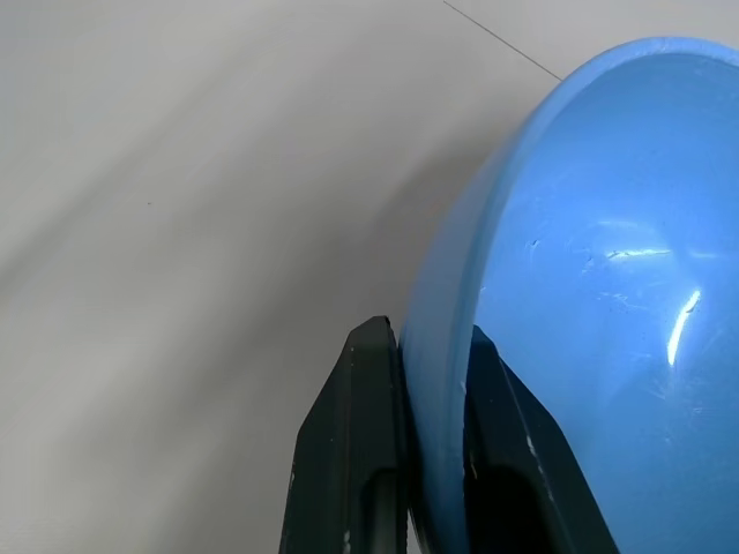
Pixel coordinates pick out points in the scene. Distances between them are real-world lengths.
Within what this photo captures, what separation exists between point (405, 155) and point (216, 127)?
0.07 m

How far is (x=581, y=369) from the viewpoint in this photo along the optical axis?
132 millimetres

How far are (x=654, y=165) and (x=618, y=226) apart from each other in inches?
0.75

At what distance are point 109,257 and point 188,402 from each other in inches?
1.91

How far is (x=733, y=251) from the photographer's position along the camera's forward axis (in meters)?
0.14

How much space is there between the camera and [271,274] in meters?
0.14

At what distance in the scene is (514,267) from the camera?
0.12 m

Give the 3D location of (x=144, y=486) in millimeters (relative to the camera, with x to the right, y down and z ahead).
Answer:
(-55, 53, 114)

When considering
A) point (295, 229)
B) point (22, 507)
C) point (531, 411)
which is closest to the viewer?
point (531, 411)

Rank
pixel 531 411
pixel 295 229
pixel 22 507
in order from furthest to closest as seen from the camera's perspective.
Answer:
1. pixel 295 229
2. pixel 22 507
3. pixel 531 411

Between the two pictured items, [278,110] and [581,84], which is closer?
[581,84]

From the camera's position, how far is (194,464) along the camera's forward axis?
0.385 feet

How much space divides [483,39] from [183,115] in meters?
0.13

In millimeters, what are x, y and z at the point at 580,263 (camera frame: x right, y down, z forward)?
(62, -4, 130)

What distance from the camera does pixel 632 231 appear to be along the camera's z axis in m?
0.14

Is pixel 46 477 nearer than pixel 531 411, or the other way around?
pixel 531 411

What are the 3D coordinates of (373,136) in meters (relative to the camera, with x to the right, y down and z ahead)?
(0.004, -0.051, 0.165)

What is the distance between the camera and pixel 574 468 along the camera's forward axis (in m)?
0.06

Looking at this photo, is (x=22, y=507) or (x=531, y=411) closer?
(x=531, y=411)

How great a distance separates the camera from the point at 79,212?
0.13m

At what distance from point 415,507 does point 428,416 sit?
0.52 inches

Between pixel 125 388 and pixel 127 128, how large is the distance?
82 millimetres

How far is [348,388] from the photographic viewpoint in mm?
69
